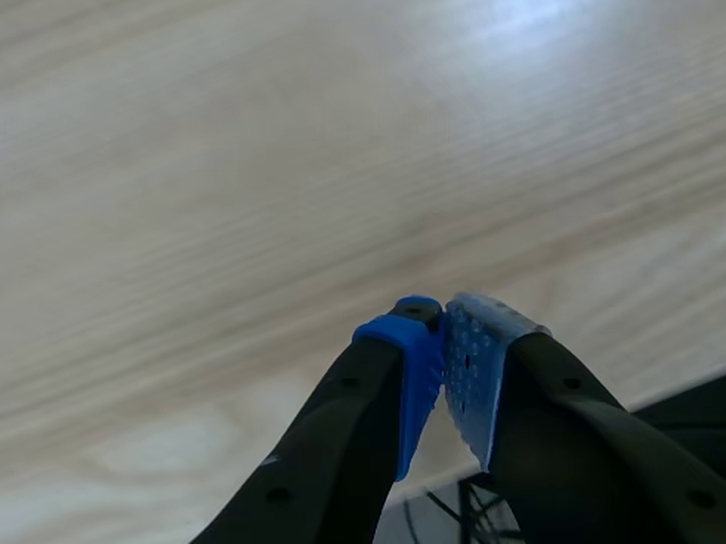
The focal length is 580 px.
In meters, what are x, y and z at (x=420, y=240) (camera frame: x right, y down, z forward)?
(0.013, -0.007, 0.135)

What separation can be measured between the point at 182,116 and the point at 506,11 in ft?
0.263

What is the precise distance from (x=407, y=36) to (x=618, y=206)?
0.063 meters

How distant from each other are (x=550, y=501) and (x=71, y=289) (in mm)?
115

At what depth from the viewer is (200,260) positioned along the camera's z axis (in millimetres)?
138

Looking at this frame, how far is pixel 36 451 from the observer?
13.7cm

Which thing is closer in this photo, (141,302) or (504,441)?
(504,441)

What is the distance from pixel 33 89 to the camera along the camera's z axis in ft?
0.472

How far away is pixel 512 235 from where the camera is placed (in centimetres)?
13.3

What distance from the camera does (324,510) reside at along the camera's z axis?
0.064 m

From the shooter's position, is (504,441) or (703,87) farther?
(703,87)

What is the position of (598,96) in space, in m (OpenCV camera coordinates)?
(0.055, -0.041, 0.134)

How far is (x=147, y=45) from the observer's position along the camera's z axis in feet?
0.468

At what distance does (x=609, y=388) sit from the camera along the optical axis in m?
0.129

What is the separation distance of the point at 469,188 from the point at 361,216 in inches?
1.02

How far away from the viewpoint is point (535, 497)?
90mm

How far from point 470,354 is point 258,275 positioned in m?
0.054

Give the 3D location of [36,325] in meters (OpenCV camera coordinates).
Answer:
(-0.076, 0.013, 0.140)

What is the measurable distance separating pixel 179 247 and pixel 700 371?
0.124 m

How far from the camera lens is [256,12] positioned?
0.141 m
